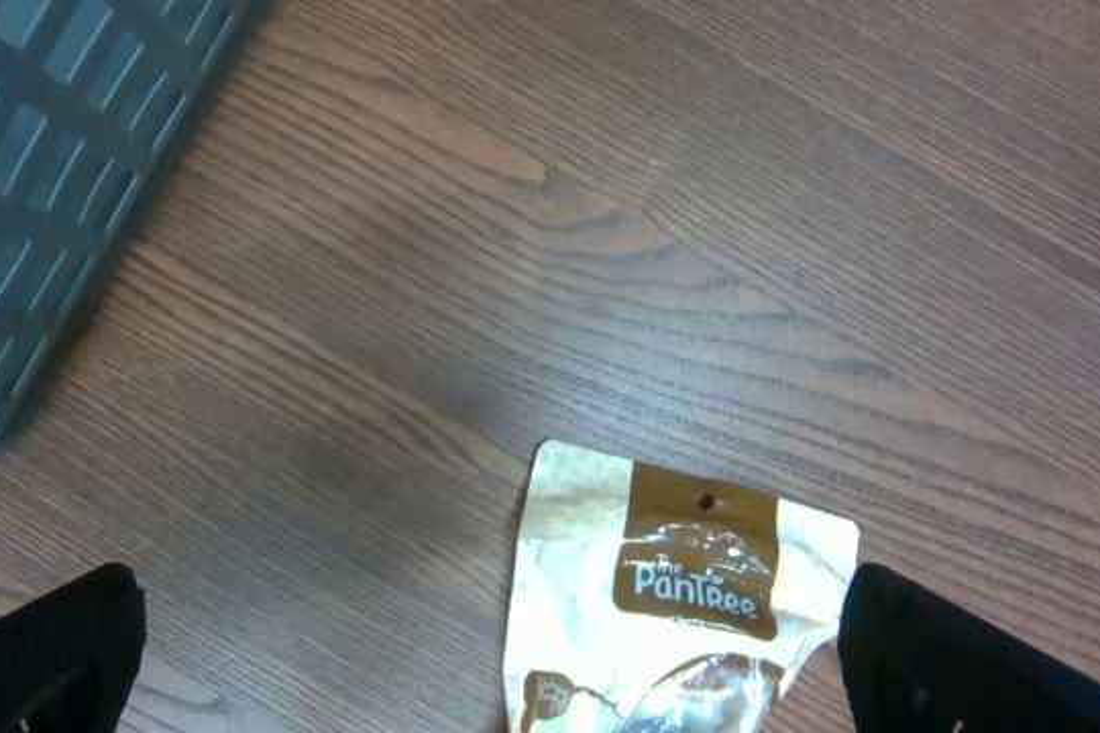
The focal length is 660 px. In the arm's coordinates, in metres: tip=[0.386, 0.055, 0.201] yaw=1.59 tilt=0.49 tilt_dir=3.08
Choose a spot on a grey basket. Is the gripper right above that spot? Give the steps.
Grey basket: pixel (15, 104)
Where the gripper would land: (459, 457)
Offset right in the image ≈ -0.119 m
Offset up in the image ≈ 0.103 m
Image right, in the arm's axes = (cos(yaw), sin(yaw)) = (cos(1.59), sin(1.59)) = (-0.019, 1.000)
Image up, in the arm's axes = (-sin(yaw), cos(yaw)) = (-1.000, -0.019)
Move = offset right × image right + offset up × image up = -0.119 × (-0.019, 1.000) + 0.103 × (-1.000, -0.019) = (-0.101, -0.121) m
Goal = tip + move = (0.386, 0.055) + (-0.101, -0.121) = (0.285, -0.066) m
Distance to move = √((-0.101)² + (-0.121)²) = 0.158 m
Lined up (within 0.02 m)? 0.158 ≥ 0.02, so no
